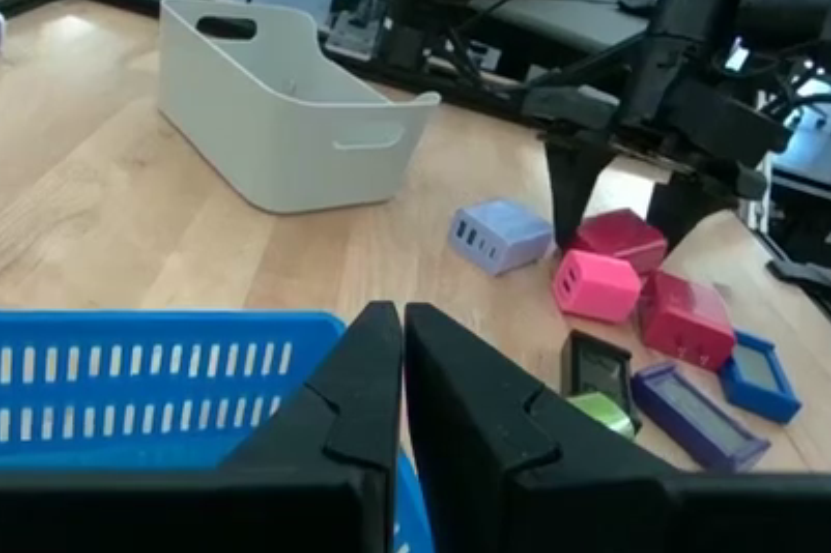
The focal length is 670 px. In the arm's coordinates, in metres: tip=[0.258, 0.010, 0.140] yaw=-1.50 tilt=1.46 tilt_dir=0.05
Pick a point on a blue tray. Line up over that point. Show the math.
Blue tray: at (121, 390)
Going straight down, the gripper lands: below the image
Gap right in the image ≈ -0.062 m
Gap up in the image ≈ 0.100 m
Image right, in the arm's axes = (cos(yaw), sin(yaw)) = (cos(-1.50), sin(-1.50)) = (0.071, -0.997)
Image up, in the arm's axes = (-sin(yaw), cos(yaw)) = (0.997, 0.071)
Move = gap right × image right + gap up × image up = -0.062 × (0.071, -0.997) + 0.100 × (0.997, 0.071) = (0.095, 0.069) m
Target = tip + move = (0.258, 0.010) + (0.095, 0.069) = (0.353, 0.079) m
Distance to move = √(0.095² + 0.069²) = 0.117 m
Lined up before the move (within 0.02 m)? 0.117 ≥ 0.02, so no
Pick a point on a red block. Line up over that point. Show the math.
Red block: at (614, 235)
Going straight down, the gripper lands: below the image
Gap right in the image ≈ 0.210 m
Gap up in the image ≈ 0.314 m
Image right, in the arm's axes = (cos(yaw), sin(yaw)) = (cos(-1.50), sin(-1.50)) = (0.071, -0.997)
Image up, in the arm's axes = (-sin(yaw), cos(yaw)) = (0.997, 0.071)
Move = gap right × image right + gap up × image up = 0.210 × (0.071, -0.997) + 0.314 × (0.997, 0.071) = (0.328, -0.187) m
Target = tip + move = (0.258, 0.010) + (0.328, -0.187) = (0.586, -0.177) m
Distance to move = √(0.328² + (-0.187)²) = 0.378 m
Lined up before the move (within 0.02 m)? 0.378 ≥ 0.02, so no
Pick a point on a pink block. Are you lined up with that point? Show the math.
Pink block: at (595, 282)
Going straight down, the gripper lands: below the image
Gap right in the image ≈ 0.180 m
Gap up in the image ≈ 0.256 m
Image right, in the arm's axes = (cos(yaw), sin(yaw)) = (cos(-1.50), sin(-1.50)) = (0.071, -0.997)
Image up, in the arm's axes = (-sin(yaw), cos(yaw)) = (0.997, 0.071)
Move = gap right × image right + gap up × image up = 0.180 × (0.071, -0.997) + 0.256 × (0.997, 0.071) = (0.268, -0.161) m
Target = tip + move = (0.258, 0.010) + (0.268, -0.161) = (0.526, -0.151) m
Distance to move = √(0.268² + (-0.161)²) = 0.313 m
Lined up (within 0.02 m)? 0.313 ≥ 0.02, so no
